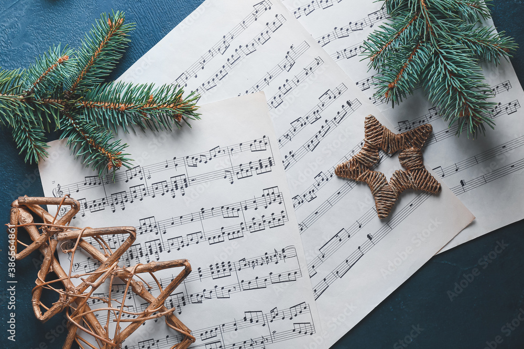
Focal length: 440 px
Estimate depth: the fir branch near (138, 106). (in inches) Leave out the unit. 14.6
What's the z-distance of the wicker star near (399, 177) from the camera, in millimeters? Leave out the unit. 390
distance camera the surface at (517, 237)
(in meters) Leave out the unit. 0.394
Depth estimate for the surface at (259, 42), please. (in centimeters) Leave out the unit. 39.7
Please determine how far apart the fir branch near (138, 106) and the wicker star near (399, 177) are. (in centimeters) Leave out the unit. 23.2
